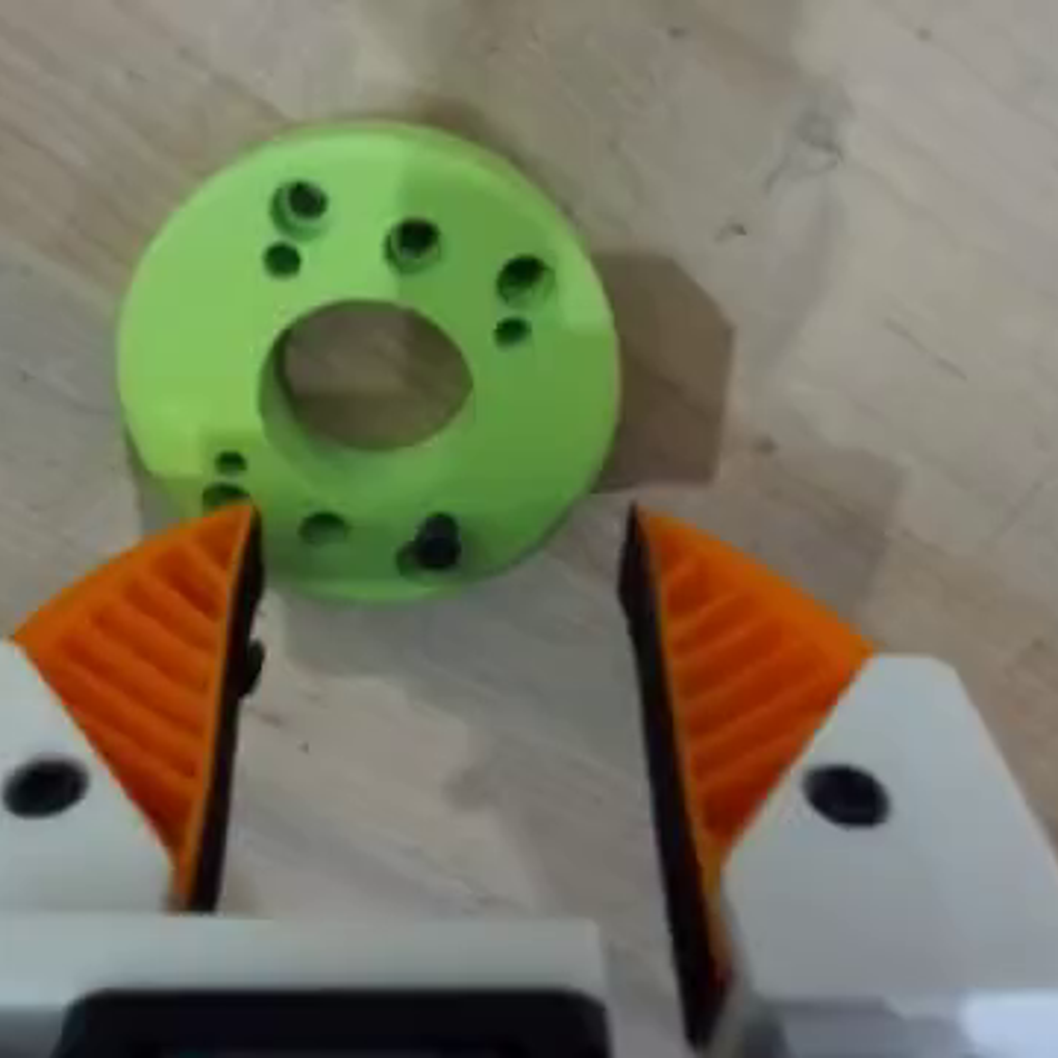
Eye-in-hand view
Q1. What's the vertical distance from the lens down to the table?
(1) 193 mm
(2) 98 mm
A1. (1) 193 mm

